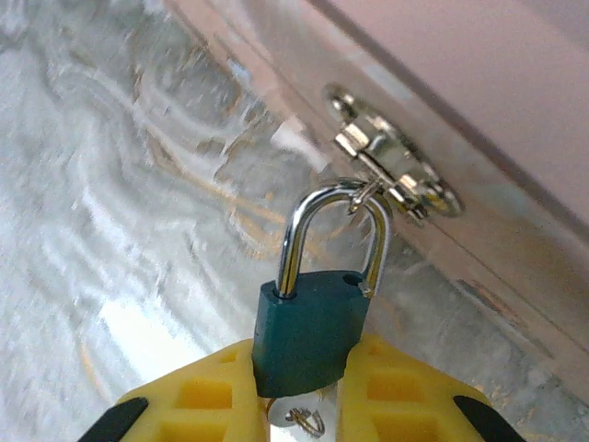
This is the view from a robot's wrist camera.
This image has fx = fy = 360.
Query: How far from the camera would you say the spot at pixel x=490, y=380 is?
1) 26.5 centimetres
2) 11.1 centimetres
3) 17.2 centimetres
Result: 2
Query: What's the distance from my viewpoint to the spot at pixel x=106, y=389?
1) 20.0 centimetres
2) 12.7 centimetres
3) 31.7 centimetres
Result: 2
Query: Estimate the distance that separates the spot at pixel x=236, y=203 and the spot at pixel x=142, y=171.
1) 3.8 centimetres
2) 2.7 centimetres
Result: 1
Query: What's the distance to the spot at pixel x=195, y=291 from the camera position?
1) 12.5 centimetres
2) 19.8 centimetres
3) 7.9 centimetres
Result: 1
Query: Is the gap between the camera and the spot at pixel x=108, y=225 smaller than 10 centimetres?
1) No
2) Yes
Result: 1
